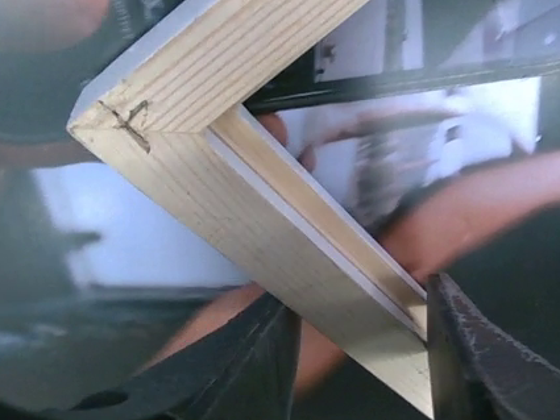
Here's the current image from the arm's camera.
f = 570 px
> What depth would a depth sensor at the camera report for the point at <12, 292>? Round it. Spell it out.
fifteen centimetres
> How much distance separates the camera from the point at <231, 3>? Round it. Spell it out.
ten centimetres
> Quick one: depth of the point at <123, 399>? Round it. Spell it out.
eight centimetres
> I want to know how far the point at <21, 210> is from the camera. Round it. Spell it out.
fourteen centimetres
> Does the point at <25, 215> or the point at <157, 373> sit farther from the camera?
the point at <25, 215>
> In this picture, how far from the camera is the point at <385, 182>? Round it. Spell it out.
fourteen centimetres
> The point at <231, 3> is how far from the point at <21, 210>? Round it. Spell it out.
seven centimetres
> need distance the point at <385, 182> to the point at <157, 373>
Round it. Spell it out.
seven centimetres
